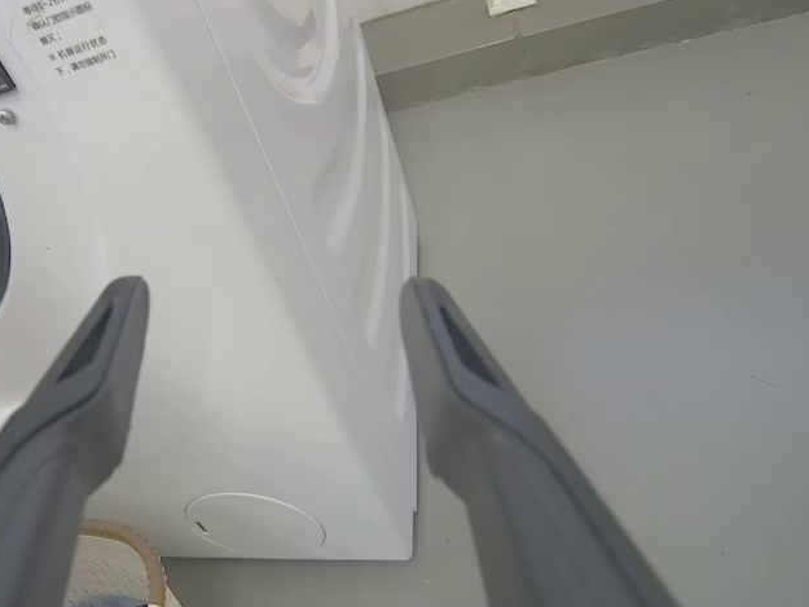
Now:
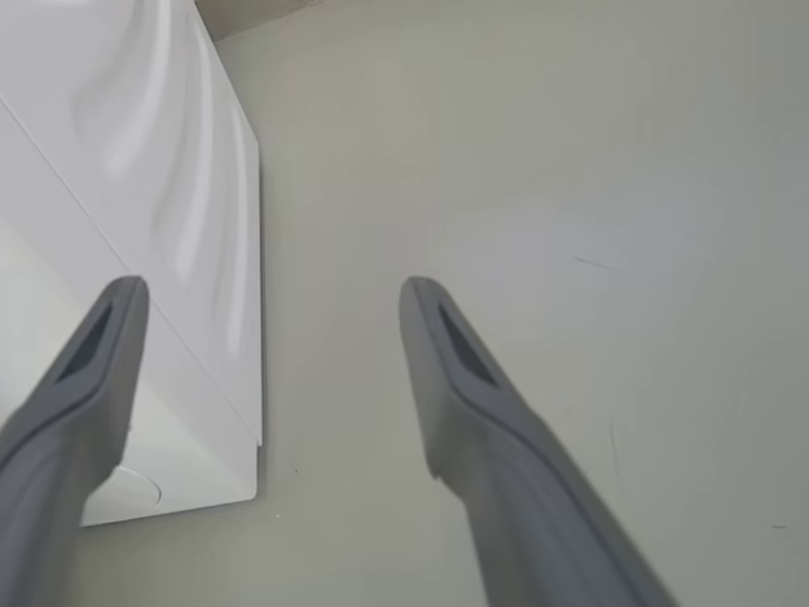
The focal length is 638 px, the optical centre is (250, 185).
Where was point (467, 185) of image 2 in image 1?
[632, 288]
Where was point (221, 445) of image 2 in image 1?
[393, 505]
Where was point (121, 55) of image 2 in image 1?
[337, 144]
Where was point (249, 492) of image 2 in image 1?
[406, 553]
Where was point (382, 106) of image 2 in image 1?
[543, 198]
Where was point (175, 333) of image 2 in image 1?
[366, 396]
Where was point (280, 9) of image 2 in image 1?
[440, 92]
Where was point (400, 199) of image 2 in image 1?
[561, 293]
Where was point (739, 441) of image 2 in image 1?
out of view
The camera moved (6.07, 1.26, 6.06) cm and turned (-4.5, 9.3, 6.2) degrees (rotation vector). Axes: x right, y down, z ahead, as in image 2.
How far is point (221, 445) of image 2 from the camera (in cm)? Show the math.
Match in image 1: (393, 505)
Lens distortion: small
With the camera's turn undone = (393, 505) rotated by (4.5, -9.3, -6.2) degrees = (313, 427)
Shift in x = 313 - 221 = 92 px
Pixels from centre = 313 - 250 = 63 px
Depth = (focal length * move right - pixels from centre * move ahead) / shift = (638 * 6.07 - 63 * 6.06) / 92 = (3872.66 - 381.78) / 92 = 3490.88 / 92 = 37.9 cm
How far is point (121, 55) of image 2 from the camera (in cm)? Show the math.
Match in image 1: (337, 144)
Lens distortion: small
With the camera's turn undone = (337, 144) rotated by (4.5, -9.3, -6.2) degrees = (226, 90)
Shift in x = 226 - 121 = 105 px
Pixels from centre = 226 - 250 = -24 px
Depth = (focal length * move right - pixels from centre * move ahead) / shift = (638 * 6.07 - (-24) * 6.06) / 105 = (3872.66 - (-145.44)) / 105 = 4018.1 / 105 = 38.3 cm
